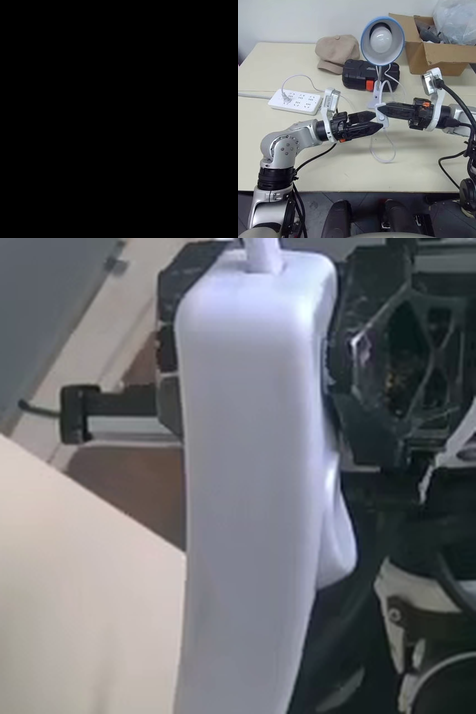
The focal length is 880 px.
Operator: please estimate depth for the spot at pixel (405, 648)
Use millimetres.
Robot: 352 mm
Operator: Can you tell how far the switch seen at (252, 499) is from the camera (millimetres)?
Robot: 87 mm
Operator: If you measured straight from the spot at pixel (190, 327) to the spot at pixel (272, 345) with a ruler, what would you get (millimetres)?
Robot: 8 mm
Operator: Say the depth of the spot at pixel (190, 327). Use millimetres.
Robot: 82 mm
Operator: What's the distance from my viewpoint to the spot at pixel (180, 357) (millimetres)?
Robot: 83 mm
Operator: Find the distance between the spot at pixel (272, 345) and the camera. Use millimetres.
Robot: 82 mm
Operator: Check: the spot at pixel (267, 247) nearer than 43 mm to camera? Yes or no?
Robot: No
